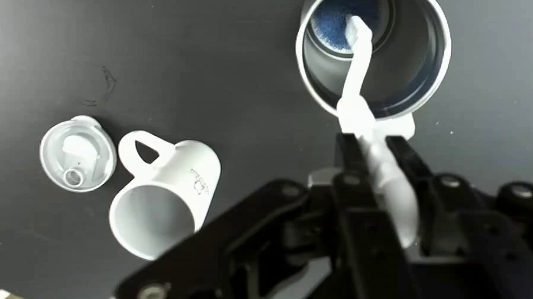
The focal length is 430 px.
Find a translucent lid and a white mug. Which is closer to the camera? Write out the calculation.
Translucent lid: at (77, 149), depth ≈ 51.1 cm
White mug: at (158, 208), depth ≈ 45.7 cm
Comparison: 45.7 < 51.1
Closer: white mug
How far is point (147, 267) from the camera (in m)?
0.090
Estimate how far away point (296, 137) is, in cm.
50.4
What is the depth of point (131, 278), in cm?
8.7
